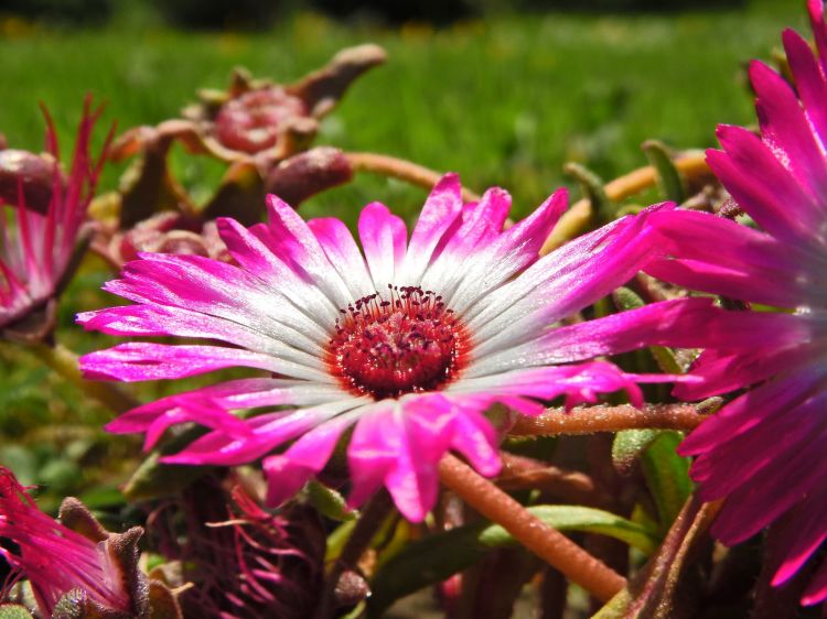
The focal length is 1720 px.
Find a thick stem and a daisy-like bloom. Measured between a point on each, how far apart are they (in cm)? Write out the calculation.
Thick stem: pixel (608, 420), depth: about 10.9 cm
Daisy-like bloom: pixel (378, 337), depth: about 11.7 cm
Offset across the image: about 1.6 cm
Depth offset = 11.7 - 10.9 = 0.8 cm
Straight-line distance = sqrt(offset across the image^2 + depth offset^2) = sqrt(1.6^2 + 0.8^2) = 1.8 cm
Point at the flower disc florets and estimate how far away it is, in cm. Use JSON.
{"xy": [396, 344], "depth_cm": 11.6}
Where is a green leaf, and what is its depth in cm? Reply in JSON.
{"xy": [482, 541], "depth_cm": 12.5}
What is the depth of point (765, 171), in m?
0.101
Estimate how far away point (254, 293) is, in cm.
11.4
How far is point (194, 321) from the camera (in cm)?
10.7
